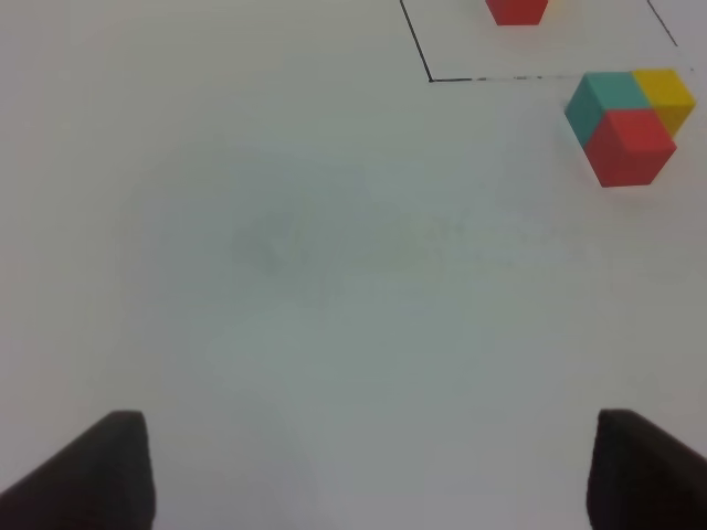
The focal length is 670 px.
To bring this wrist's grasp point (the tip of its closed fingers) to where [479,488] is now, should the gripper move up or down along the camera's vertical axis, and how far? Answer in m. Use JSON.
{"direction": "down", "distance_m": 0.075}

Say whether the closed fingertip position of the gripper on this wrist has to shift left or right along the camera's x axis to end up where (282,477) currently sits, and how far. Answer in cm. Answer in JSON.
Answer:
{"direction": "left", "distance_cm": 3.9}

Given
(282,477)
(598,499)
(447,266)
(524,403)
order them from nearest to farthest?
(598,499), (282,477), (524,403), (447,266)

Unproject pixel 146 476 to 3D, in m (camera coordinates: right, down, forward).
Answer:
(-0.038, 0.036, 0.119)

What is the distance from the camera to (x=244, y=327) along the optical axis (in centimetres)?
35.7

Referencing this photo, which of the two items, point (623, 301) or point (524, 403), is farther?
point (623, 301)

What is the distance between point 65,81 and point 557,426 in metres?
0.37

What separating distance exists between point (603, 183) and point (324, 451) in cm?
26.6

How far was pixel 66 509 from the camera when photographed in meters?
0.09

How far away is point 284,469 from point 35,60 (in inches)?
12.67

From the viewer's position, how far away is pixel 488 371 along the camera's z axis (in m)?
0.36

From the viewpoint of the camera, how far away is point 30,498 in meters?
0.09

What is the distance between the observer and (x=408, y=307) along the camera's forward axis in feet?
1.24

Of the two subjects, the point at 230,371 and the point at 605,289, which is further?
the point at 605,289

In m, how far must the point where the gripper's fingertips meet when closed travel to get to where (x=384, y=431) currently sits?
0.22

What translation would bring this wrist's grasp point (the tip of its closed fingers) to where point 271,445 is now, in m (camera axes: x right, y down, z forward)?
(-0.046, 0.054, 0.198)

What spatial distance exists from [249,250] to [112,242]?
0.247ft

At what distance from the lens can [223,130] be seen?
1.426 ft

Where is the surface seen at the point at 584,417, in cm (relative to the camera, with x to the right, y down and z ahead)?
(11.8, 7.8, 35.3)

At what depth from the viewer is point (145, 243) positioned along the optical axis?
14.91 inches

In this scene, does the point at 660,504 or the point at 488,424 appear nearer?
the point at 660,504

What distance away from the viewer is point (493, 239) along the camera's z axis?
16.30 inches

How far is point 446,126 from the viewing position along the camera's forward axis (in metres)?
0.46

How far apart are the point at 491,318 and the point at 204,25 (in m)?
0.30

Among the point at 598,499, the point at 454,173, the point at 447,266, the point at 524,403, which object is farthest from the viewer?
the point at 454,173

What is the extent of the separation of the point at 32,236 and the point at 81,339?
0.07m

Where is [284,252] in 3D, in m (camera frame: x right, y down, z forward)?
(-0.044, -0.010, 0.388)
